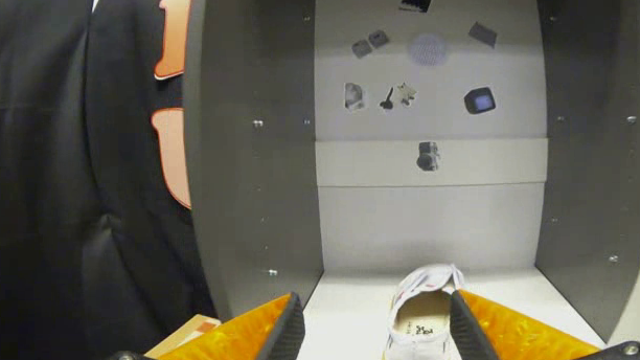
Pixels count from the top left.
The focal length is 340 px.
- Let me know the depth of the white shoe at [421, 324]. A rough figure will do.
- 0.30 metres
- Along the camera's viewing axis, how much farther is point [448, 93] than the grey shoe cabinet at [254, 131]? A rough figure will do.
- 0.15 metres
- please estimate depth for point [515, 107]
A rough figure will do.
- 0.43 metres
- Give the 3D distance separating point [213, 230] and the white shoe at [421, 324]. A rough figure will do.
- 0.22 metres
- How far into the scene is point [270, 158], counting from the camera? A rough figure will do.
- 0.34 metres
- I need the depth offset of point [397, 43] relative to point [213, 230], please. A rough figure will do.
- 0.23 metres
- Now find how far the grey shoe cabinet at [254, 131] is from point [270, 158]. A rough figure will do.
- 0.04 metres
